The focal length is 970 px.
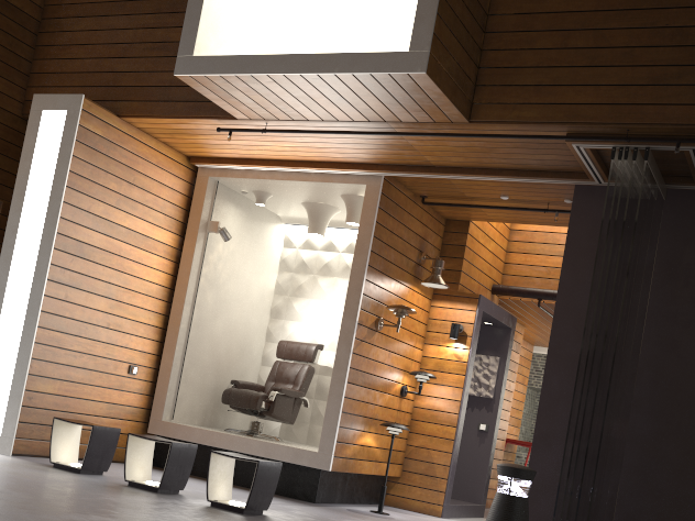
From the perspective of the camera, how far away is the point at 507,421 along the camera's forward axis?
14.6 meters

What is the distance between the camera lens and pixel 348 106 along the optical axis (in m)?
7.34

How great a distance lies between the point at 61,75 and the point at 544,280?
5.71 m

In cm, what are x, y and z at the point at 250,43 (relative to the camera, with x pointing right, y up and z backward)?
(-78, 173, -795)

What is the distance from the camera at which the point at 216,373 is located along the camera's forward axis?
397 inches

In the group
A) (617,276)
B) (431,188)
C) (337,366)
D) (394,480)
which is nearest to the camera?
(617,276)

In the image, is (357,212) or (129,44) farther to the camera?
(357,212)

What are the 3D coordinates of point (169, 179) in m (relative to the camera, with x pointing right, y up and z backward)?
(-1.71, 0.78, -9.42)

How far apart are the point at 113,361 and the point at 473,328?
3645 mm

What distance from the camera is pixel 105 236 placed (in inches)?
340

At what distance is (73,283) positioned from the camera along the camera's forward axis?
8.29 m

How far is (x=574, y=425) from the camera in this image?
6806 millimetres

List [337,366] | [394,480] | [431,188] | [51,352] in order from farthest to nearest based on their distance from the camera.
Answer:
[394,480] → [431,188] → [337,366] → [51,352]

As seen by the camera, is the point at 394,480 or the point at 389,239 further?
the point at 394,480

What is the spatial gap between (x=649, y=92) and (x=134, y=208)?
459cm

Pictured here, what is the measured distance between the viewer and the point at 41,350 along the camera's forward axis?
800 centimetres

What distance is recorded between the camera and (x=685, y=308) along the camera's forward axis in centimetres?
769

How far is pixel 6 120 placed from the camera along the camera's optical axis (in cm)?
904

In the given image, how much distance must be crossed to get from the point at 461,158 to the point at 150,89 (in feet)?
9.10

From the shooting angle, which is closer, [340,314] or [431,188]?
[431,188]

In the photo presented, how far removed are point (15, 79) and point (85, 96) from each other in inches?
30.1

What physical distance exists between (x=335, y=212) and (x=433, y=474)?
2.87 meters

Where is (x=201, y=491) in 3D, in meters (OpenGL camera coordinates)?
(-1.18, -1.88, -7.75)
